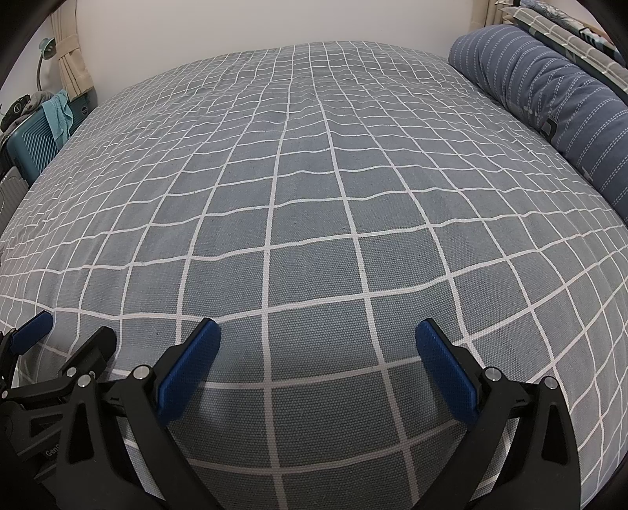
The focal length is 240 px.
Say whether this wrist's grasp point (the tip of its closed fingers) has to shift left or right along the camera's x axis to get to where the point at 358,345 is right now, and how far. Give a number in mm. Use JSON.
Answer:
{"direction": "right", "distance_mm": 18}

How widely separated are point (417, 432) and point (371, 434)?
20mm

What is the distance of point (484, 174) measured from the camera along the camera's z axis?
0.661ft

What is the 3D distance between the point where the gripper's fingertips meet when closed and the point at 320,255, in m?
0.040

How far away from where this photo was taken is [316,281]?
4.96 inches

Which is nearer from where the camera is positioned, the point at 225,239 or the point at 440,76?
the point at 225,239

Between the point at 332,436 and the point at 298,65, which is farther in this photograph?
the point at 298,65

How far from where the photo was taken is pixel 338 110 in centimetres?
30.5

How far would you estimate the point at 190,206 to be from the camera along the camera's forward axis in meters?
0.168

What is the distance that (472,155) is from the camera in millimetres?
233

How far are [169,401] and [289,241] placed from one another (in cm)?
10.7

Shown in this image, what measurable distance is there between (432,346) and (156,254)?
0.549 feet

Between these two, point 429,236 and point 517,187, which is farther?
point 517,187

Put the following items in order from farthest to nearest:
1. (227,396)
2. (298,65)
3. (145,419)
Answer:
1. (298,65)
2. (227,396)
3. (145,419)

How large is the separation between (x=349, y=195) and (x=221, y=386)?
14.3cm

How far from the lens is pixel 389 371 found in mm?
97

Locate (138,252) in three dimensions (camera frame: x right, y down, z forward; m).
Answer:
(-0.126, -0.005, 0.140)

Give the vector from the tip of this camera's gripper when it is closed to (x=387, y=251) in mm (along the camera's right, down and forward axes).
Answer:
(40, -41, 8)

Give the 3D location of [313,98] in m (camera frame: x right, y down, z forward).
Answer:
(-0.005, -0.268, 0.344)

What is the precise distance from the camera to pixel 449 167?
8.14 inches

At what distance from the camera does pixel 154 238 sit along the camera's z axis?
14.8 cm

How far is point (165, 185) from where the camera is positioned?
0.627 feet

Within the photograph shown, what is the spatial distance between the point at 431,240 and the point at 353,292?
0.208 ft

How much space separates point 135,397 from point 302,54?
80.9 centimetres

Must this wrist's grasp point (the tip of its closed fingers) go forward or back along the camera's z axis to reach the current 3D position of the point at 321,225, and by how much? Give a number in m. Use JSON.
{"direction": "forward", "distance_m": 0.021}

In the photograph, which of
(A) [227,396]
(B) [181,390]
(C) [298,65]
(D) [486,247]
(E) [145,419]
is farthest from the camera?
(C) [298,65]

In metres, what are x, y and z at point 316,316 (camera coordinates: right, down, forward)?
(0.000, 0.027, 0.114)
